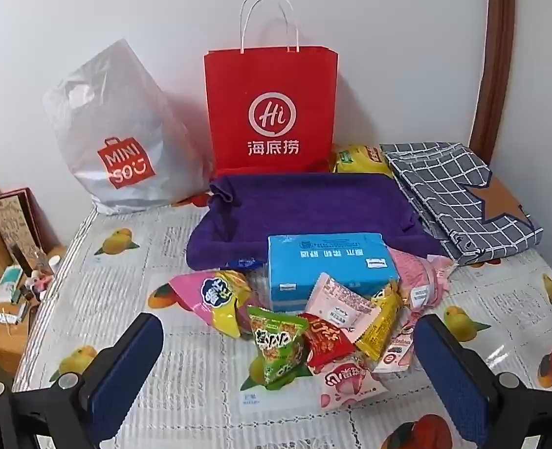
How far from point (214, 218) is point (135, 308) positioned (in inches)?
7.09

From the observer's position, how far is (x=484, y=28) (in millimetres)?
509

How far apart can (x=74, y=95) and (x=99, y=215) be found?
0.256 m

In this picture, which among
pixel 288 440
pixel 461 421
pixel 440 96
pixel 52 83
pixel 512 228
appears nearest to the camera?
pixel 461 421

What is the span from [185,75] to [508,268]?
2.352ft

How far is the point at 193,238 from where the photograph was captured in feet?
1.400

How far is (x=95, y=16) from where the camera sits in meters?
0.433

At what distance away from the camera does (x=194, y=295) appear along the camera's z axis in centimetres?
32.2

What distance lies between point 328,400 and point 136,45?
0.681m

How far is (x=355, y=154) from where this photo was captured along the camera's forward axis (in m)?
0.618

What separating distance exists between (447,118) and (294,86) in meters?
0.457

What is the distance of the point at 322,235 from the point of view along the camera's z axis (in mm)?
385

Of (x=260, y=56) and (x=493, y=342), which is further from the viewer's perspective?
(x=260, y=56)

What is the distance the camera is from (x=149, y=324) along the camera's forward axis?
96 mm

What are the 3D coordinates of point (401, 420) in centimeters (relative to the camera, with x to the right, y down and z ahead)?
(12.6, 19.9, 24.0)

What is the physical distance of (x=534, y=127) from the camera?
1.595 ft

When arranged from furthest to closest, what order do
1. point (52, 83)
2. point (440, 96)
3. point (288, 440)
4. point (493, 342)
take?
1. point (440, 96)
2. point (52, 83)
3. point (493, 342)
4. point (288, 440)

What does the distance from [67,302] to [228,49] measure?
1.747ft

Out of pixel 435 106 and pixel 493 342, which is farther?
pixel 435 106

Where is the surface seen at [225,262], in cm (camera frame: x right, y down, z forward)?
(-7.0, 5.3, 41.4)

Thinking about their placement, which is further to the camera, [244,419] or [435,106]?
[435,106]

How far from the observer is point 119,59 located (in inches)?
14.26

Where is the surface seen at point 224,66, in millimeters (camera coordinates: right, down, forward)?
(-88, -264, 449)
